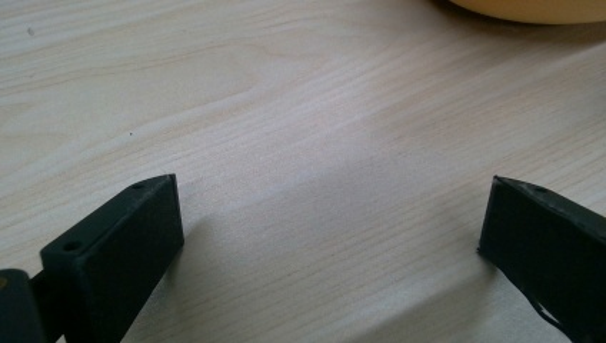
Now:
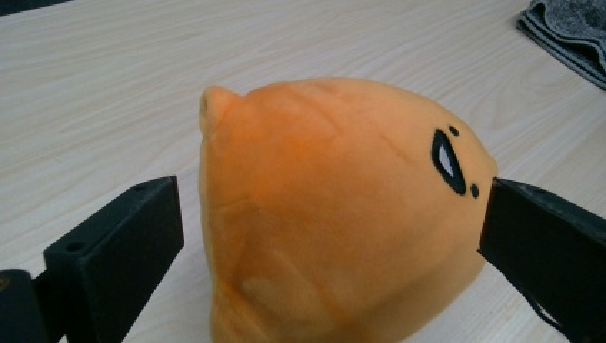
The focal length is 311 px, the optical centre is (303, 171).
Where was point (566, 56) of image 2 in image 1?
out of view
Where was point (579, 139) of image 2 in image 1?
out of view
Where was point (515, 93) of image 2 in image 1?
out of view
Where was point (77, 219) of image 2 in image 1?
out of view
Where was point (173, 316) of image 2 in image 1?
[325, 17]
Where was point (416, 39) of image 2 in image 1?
out of view
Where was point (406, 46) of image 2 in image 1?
out of view
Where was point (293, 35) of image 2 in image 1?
out of view
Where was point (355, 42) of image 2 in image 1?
out of view
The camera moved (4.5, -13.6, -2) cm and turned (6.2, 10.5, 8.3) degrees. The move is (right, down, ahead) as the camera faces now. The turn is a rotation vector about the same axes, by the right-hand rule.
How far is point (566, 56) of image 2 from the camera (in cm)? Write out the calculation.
In image 1: out of view, so can't triangulate
Depth ≈ 32.7 cm
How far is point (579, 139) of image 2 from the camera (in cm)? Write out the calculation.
In image 1: out of view, so can't triangulate
Depth ≈ 27.0 cm
